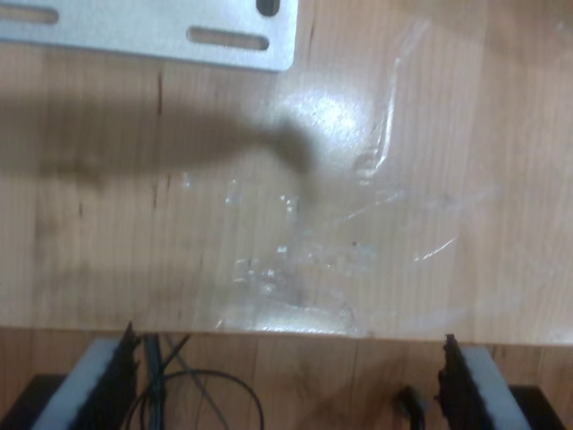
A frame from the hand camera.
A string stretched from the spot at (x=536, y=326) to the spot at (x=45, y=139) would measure 9.0 inches.
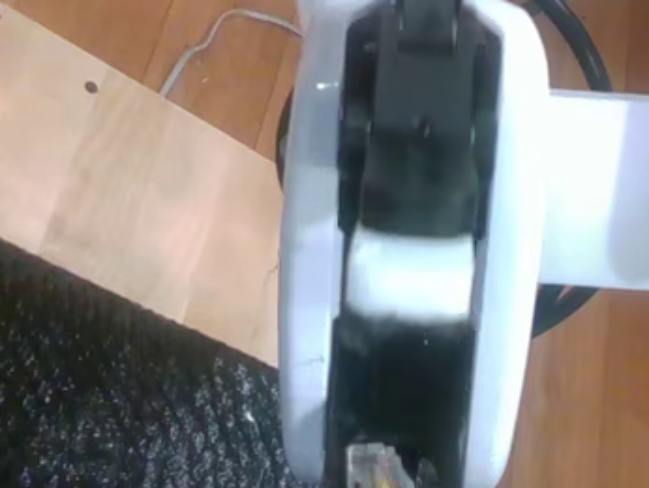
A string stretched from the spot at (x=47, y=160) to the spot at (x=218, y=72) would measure 52.0 inches.
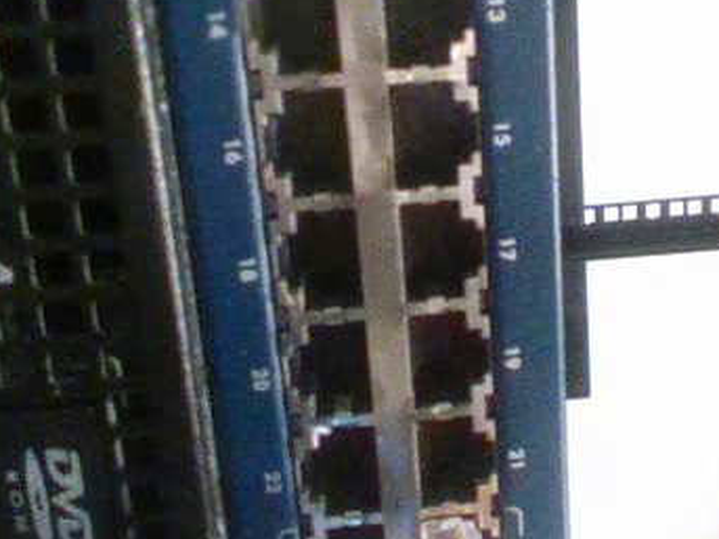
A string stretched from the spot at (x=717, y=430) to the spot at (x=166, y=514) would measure 122.1 inches.
